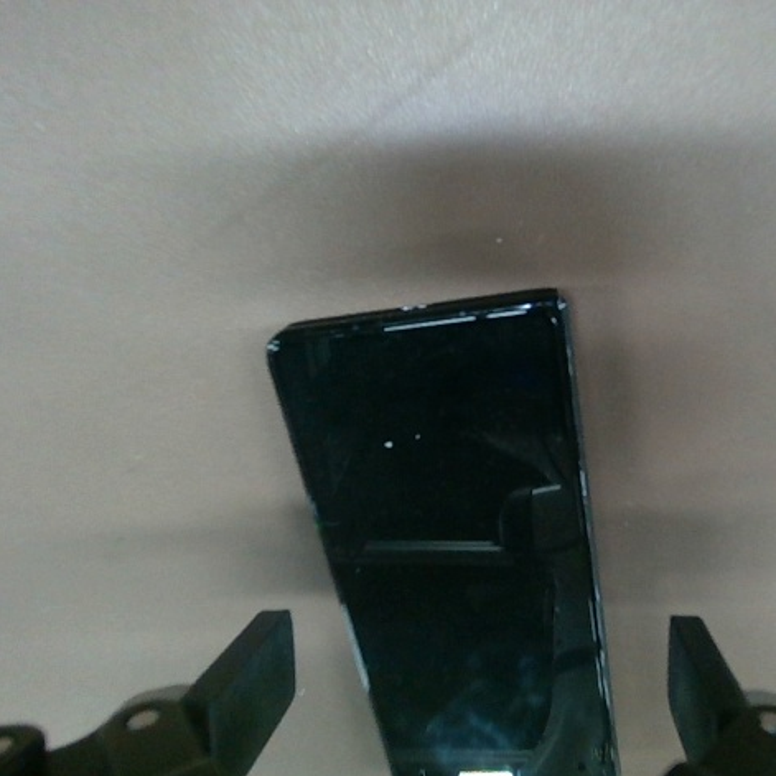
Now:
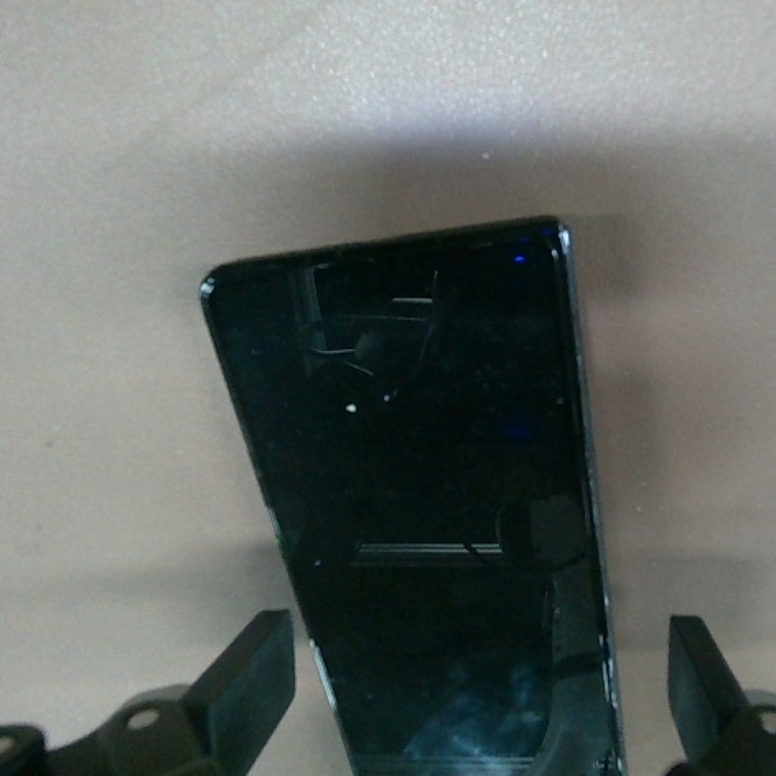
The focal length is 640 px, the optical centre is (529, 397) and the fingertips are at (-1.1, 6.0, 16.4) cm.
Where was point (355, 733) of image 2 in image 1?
[385, 714]
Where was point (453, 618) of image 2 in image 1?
[469, 614]
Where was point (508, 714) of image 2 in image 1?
[516, 695]
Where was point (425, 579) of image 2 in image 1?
[444, 577]
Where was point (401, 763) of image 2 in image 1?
[424, 747]
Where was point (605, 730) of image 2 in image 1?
[601, 719]
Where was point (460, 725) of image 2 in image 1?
[476, 705]
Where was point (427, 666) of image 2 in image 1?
[448, 655]
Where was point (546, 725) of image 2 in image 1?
[548, 708]
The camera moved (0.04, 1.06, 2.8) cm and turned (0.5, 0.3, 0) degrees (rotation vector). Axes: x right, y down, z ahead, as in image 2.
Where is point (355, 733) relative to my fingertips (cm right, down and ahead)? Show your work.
In image 1: (385, 714)
Lens distortion: small
Corrected for the turn = (385, 714) rotated by (-0.5, -0.3, 0) degrees = (381, 721)
Disparity in x = 381 - 355 = 26 px
Pixels from centre = 381 - 529 = -148 px
Depth = (focal length * move right - pixels from centre * move ahead) / disparity = (640 * 0.04 - (-148) * 2.8) / 26 = (25.6 - (-414.4)) / 26 = 440 / 26 = 16.9 cm
Right of the camera ~ -4.7 cm
Down from the camera ~ 9.0 cm
From the fingertips = (right, down, depth) - fingertips = (-4.7, 9.0, 16.9) - (-1.1, 6.0, 16.4) = (-3.6, 3.0, 0.5) cm
Between the fingers? no
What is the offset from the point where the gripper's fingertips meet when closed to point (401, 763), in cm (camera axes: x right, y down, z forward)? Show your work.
In image 1: (424, 747)
Lens distortion: small
Corrected for the turn = (424, 747) rotated by (-0.5, -0.3, 0) degrees = (420, 755)
Disparity in x = 420 - 401 = 19 px
Pixels from centre = 420 - 529 = -109 px
Depth = (focal length * move right - pixels from centre * move ahead) / disparity = (640 * 0.04 - (-109) * 2.8) / 19 = (25.6 - (-305.2)) / 19 = 330.8 / 19 = 17.4 cm
Right of the camera ~ -3.5 cm
Down from the camera ~ 10.1 cm
From the fingertips = (right, down, depth) - fingertips = (-3.5, 10.1, 17.4) - (-1.1, 6.0, 16.4) = (-2.4, 4.1, 1.0) cm
Between the fingers? no
